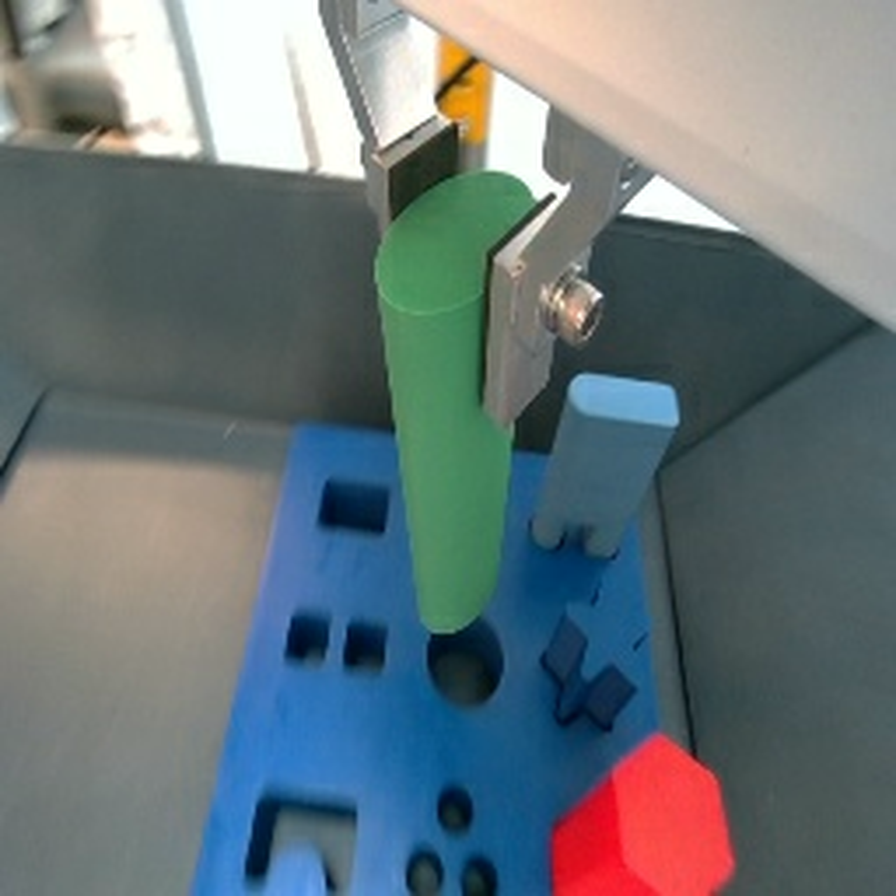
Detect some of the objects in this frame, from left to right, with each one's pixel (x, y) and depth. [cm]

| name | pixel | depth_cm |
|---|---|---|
| blue board with holes | [365, 750] | 28.4 |
| light blue block | [614, 435] | 26.8 |
| red hexagonal block | [656, 824] | 18.2 |

